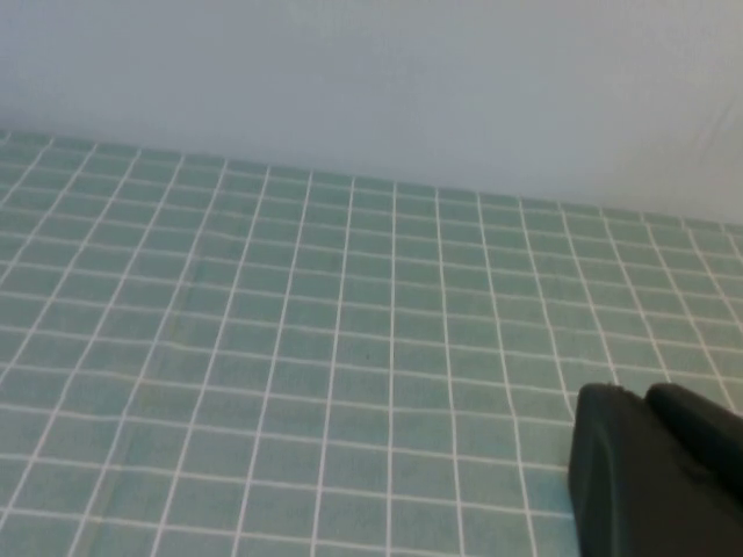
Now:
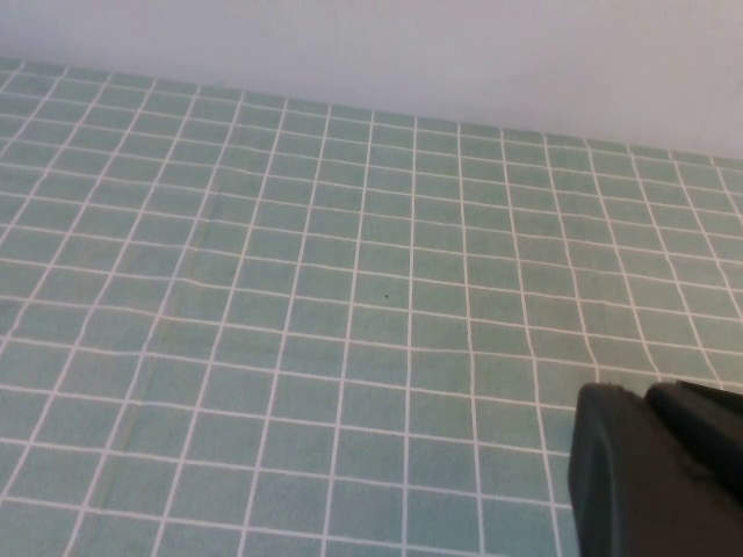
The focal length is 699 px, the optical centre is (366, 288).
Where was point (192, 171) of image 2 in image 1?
[175, 236]
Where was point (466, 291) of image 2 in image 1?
[446, 351]
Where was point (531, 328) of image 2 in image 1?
[511, 387]
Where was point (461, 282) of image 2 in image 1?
[442, 342]
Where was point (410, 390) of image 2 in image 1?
[392, 451]
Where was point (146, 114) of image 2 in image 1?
[131, 181]
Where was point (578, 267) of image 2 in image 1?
[556, 326]
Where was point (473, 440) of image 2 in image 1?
[456, 501]
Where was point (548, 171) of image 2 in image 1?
[524, 233]
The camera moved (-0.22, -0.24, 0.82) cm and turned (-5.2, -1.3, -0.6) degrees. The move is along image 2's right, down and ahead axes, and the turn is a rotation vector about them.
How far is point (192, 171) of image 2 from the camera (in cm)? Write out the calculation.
Match in image 1: (175, 236)
Lens distortion: small
Corrected for the turn = (175, 236) rotated by (5.2, 1.3, 0.6) degrees = (191, 170)
Parallax in x = 191 - 192 = -1 px, too small to triangulate
Estimated depth: about 69.5 cm
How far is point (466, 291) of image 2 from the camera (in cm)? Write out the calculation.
Match in image 1: (446, 351)
Lens distortion: small
Corrected for the turn = (446, 351) rotated by (5.2, 1.3, 0.6) degrees = (461, 288)
Parallax in x = 461 - 466 = -5 px, too small to triangulate
Estimated depth: about 61.1 cm
